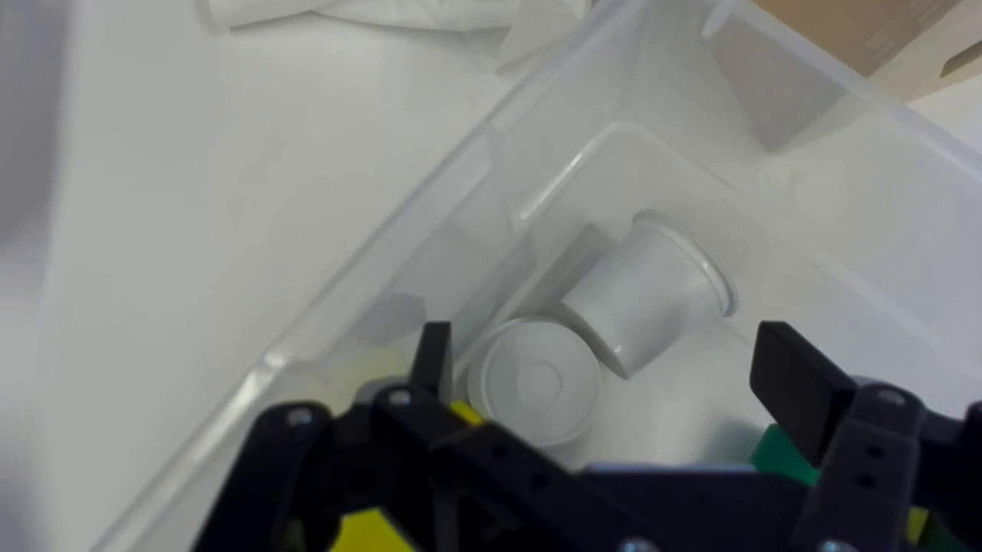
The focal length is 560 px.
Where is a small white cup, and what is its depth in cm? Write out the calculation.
Position in the image: (647, 294)
Endpoints: (600, 257), (680, 336)
Size in the image = √((680 − 600)² + (336 − 257)²) = 112 px
Physical size ≈ 3.9 cm
Distance = focal length × physical size / size in the image = 560 × 3.9 / 112 = 19.5 cm
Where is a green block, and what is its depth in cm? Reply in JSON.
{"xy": [781, 455], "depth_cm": 20.1}
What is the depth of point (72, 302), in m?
0.226
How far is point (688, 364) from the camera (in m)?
0.228
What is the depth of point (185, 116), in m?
0.245
